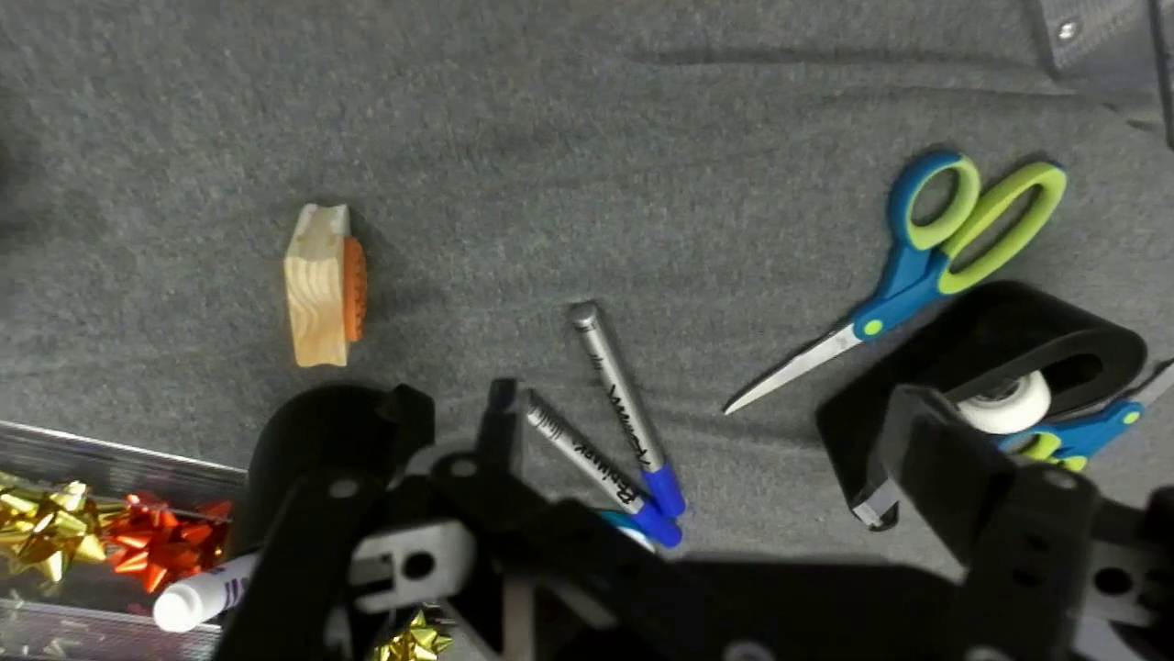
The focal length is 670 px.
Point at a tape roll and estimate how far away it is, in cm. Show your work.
Position in the image: (1004, 411)
Edge pixels: (999, 388), (1017, 431)
Size in the image = sqrt((1017 - 999)^2 + (431 - 388)^2) = 47 px
True size ≈ 2.4 cm
Distance = focal length * true size / size in the image = 670 * 2.4 / 47 = 34.2 cm
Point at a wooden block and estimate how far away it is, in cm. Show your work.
Position in the image: (324, 255)
Edge pixels: (323, 207), (326, 363)
Size in the image = sqrt((326 - 323)^2 + (363 - 207)^2) = 156 px
True size ≈ 6.7 cm
Distance = focal length * true size / size in the image = 670 * 6.7 / 156 = 28.8 cm
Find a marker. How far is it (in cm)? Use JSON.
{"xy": [584, 313], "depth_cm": 33.2}
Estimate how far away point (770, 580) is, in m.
0.092
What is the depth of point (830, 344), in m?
0.370
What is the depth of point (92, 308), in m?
0.299
